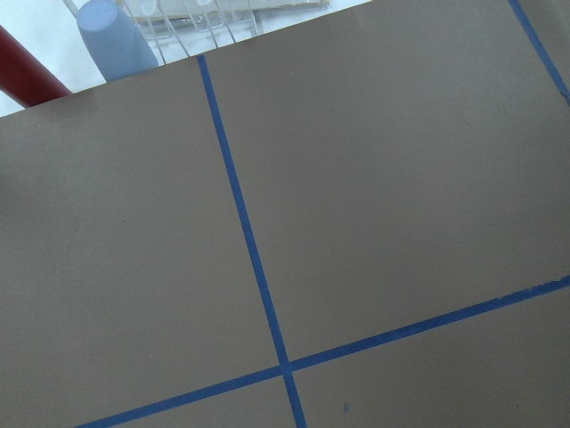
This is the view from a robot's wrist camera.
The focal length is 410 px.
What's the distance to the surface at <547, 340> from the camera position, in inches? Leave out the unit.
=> 16.5
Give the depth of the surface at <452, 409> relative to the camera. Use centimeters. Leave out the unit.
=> 41.1
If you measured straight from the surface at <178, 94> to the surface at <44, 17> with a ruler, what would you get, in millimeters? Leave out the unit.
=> 348
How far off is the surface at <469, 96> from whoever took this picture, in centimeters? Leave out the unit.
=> 49.4
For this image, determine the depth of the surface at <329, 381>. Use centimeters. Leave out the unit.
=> 42.7
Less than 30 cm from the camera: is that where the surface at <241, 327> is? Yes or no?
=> No
